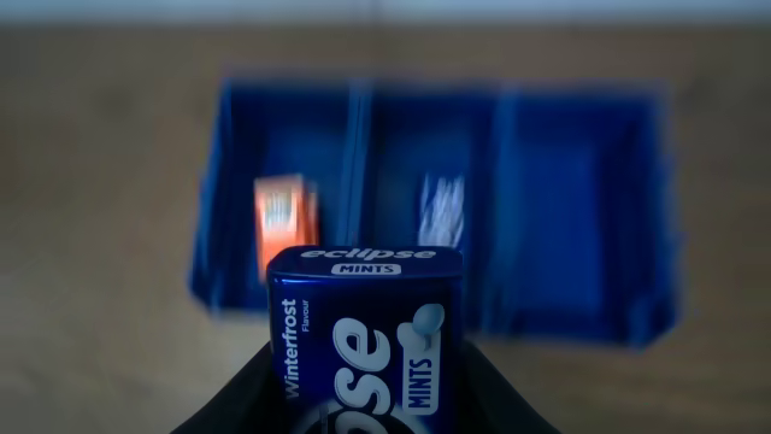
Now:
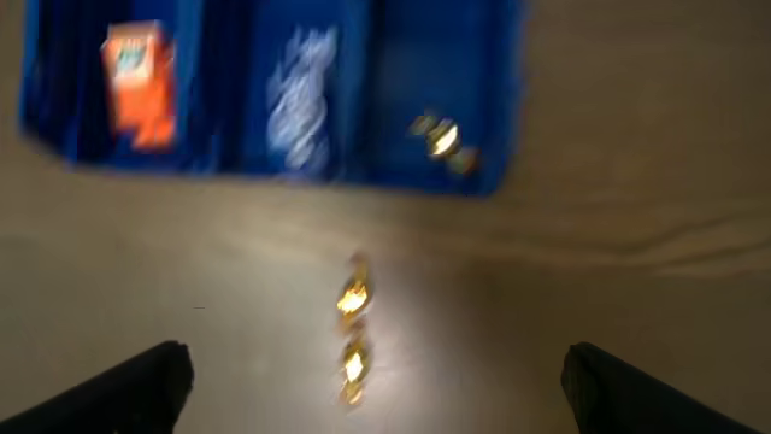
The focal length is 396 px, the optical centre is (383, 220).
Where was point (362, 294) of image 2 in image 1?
out of view
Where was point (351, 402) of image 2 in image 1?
out of view
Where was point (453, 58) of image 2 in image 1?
[570, 204]
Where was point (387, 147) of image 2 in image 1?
[514, 291]
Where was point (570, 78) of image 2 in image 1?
[684, 221]
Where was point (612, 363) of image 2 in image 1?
on the gripper
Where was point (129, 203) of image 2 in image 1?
[254, 346]
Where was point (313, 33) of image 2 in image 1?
[442, 181]
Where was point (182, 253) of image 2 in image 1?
hidden
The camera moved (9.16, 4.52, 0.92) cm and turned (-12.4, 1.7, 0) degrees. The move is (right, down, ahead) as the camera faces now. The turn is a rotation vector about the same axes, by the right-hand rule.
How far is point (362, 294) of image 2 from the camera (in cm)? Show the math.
Match in image 1: out of view, so can't triangulate
Estimated depth ≈ 30.9 cm
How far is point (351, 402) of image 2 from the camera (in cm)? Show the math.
Match in image 1: out of view, so can't triangulate
Estimated depth ≈ 30.5 cm
